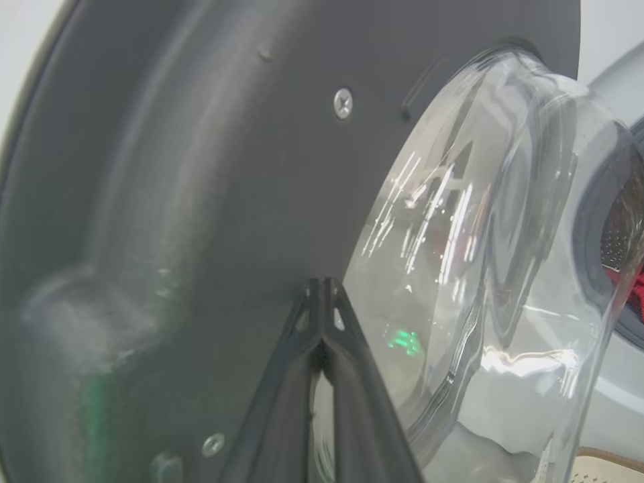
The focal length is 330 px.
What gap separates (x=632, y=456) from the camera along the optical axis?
16.76 inches

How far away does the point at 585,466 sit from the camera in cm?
45.3

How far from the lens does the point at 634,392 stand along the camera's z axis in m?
0.416

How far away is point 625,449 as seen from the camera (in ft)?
1.408

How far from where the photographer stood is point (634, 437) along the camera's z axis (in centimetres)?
41.6

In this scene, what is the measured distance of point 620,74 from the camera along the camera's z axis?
328mm

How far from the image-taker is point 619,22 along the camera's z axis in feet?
0.995
